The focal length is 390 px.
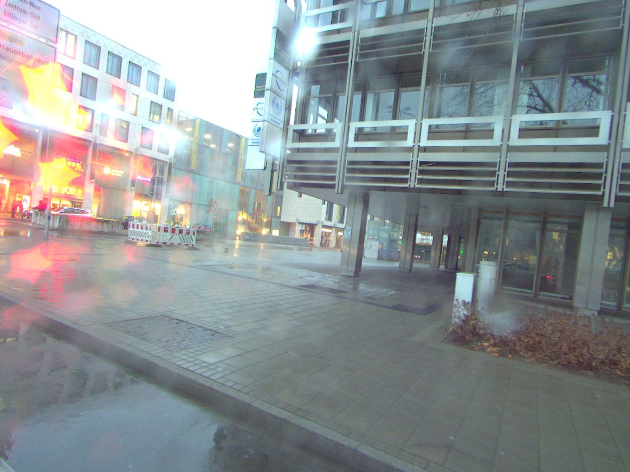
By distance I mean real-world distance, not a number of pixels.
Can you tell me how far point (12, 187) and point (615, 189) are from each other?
60.7 m

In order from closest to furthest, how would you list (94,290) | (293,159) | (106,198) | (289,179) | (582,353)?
(582,353), (94,290), (293,159), (289,179), (106,198)

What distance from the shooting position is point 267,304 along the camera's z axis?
7547mm

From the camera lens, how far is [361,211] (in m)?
14.4

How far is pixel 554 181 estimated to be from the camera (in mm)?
10141

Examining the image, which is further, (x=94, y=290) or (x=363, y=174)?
(x=363, y=174)

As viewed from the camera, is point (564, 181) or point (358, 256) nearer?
point (564, 181)

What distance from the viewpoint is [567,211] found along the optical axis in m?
13.4

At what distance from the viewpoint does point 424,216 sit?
837 inches

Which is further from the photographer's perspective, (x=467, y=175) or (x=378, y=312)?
(x=467, y=175)

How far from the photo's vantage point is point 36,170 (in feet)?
135

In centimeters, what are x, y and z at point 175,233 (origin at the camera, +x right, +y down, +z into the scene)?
(-722, -12, 2029)

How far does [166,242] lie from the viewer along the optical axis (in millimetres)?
19944

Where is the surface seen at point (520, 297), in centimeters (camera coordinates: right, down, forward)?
(725, 209, 1356)

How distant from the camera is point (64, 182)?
4672 centimetres

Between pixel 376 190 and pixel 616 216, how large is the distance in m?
8.03

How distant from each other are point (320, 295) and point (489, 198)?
6.65 metres

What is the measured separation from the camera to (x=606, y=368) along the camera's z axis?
551 cm

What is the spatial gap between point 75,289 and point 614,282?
104 feet

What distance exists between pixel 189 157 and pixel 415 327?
5925 cm

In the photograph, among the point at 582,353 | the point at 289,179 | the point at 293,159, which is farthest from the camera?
the point at 289,179

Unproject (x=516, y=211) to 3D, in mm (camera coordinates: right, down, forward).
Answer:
(7497, -878, 14401)

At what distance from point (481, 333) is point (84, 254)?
11823 millimetres
